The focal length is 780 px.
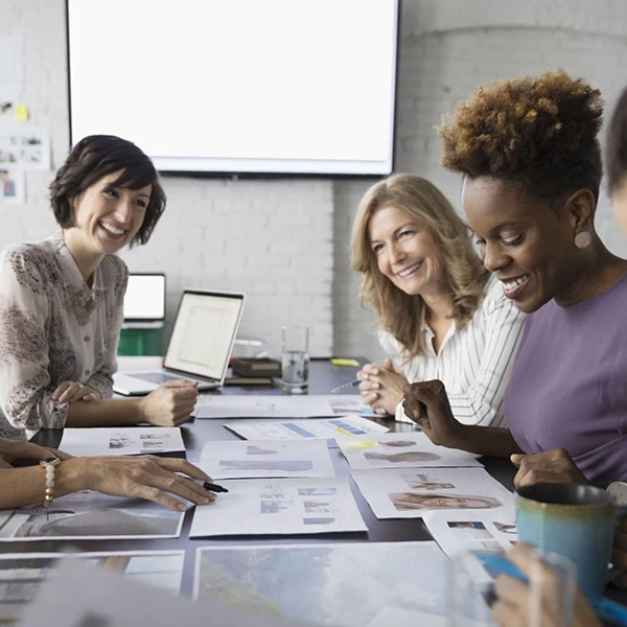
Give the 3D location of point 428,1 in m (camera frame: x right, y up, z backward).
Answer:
(0.61, 1.65, -4.14)

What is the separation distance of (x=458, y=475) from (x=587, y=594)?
0.57 m

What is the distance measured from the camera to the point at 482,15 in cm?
421

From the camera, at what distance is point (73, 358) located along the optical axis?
204 centimetres

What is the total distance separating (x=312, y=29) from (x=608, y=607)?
3667mm

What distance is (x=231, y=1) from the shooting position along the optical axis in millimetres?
3885

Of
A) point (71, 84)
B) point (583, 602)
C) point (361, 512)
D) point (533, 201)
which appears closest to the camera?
point (583, 602)

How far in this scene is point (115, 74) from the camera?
3879 mm

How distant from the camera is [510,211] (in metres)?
1.32

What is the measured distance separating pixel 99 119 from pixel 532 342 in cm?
300

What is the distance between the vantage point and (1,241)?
399 cm

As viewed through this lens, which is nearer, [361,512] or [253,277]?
[361,512]

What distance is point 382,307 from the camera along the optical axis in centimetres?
234

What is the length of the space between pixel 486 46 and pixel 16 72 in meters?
2.47

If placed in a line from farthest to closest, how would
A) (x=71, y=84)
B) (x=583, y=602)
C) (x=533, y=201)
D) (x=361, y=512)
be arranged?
(x=71, y=84) → (x=533, y=201) → (x=361, y=512) → (x=583, y=602)

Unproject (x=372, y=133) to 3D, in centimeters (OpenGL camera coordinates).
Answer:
(31, 94, -408)

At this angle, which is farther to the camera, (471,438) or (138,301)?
(138,301)

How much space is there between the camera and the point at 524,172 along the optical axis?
1.32 metres

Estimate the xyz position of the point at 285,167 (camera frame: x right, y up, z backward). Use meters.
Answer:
(-0.14, 0.75, -4.05)

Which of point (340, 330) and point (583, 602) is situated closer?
point (583, 602)

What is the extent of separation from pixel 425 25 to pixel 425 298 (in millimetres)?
2416

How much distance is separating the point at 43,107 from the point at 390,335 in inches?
99.1

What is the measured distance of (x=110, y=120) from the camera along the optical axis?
391cm
